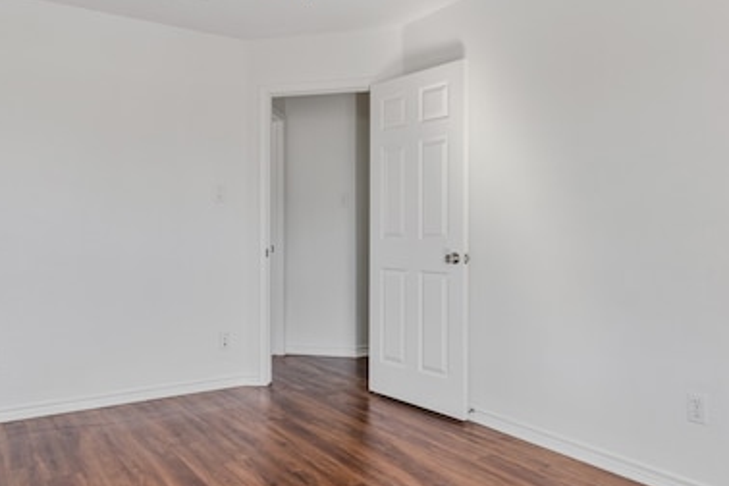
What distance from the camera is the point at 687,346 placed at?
263cm

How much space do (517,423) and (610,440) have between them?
51 centimetres

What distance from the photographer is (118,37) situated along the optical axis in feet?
11.5

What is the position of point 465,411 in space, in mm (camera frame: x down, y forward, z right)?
(980, 3466, 566)

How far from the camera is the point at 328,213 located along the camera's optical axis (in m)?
5.17

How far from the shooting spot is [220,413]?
3.42 meters

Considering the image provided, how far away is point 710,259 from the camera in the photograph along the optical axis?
2.57 meters

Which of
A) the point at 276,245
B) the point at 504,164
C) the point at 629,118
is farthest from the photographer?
the point at 276,245

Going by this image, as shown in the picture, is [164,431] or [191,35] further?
[191,35]

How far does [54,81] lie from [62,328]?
1.51m

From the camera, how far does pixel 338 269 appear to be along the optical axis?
16.8 feet

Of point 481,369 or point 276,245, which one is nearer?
point 481,369

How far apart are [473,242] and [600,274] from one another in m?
0.78

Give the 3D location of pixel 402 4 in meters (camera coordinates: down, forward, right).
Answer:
(-1.47, 3.58, 0.21)

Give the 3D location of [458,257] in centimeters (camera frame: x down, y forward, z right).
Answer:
(8, 350, 53)

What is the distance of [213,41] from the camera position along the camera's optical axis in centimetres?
392

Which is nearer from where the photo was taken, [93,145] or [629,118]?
[629,118]

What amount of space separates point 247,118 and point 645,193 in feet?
8.44

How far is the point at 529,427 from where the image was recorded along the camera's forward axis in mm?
3231

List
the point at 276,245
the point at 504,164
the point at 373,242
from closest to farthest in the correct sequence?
1. the point at 504,164
2. the point at 373,242
3. the point at 276,245

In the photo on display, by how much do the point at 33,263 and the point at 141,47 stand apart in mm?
1561

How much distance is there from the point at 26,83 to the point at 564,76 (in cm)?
301

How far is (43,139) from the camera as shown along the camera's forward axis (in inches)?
127
